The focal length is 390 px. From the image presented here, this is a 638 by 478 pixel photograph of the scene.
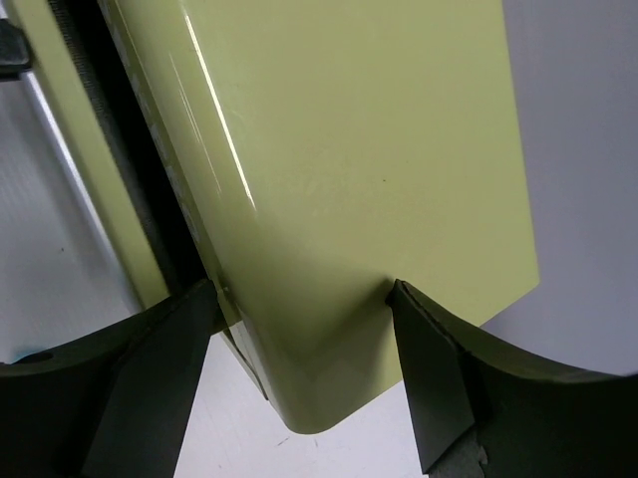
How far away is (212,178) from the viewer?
0.391ft

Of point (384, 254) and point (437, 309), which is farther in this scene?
point (384, 254)

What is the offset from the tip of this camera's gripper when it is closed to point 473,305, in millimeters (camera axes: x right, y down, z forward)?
(74, 10, 22)

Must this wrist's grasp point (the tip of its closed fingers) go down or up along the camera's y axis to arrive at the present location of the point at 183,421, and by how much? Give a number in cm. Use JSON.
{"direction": "down", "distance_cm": 3.7}

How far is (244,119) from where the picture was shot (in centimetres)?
11.7

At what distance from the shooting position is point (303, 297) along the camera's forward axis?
0.134 metres

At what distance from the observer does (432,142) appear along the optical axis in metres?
0.149

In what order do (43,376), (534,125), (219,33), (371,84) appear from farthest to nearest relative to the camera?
(534,125), (371,84), (219,33), (43,376)

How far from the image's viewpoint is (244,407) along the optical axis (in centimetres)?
35.7

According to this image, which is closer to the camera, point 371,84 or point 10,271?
point 371,84

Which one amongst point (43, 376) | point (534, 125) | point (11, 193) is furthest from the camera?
point (534, 125)

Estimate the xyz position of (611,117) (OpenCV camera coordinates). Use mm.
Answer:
(279, -122, 368)

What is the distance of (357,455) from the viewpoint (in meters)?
0.430

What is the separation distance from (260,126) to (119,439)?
89 mm

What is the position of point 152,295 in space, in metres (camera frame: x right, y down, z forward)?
(-0.069, 0.021, 0.161)

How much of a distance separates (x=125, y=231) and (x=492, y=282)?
159 mm

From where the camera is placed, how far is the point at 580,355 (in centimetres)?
40.3

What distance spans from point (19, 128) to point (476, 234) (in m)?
0.287

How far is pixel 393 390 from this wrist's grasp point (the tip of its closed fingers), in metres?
0.339

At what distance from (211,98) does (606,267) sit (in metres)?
0.429

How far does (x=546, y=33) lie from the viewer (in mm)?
326

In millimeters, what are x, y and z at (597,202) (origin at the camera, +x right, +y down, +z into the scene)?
(271, -41, 376)

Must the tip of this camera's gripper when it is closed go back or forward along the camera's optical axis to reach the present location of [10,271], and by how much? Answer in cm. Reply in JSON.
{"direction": "forward", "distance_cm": 11.2}

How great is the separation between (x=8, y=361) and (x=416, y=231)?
292mm

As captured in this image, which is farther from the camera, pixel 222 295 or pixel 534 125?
pixel 534 125

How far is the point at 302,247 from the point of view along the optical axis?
131 millimetres

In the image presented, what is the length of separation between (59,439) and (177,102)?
0.089 m
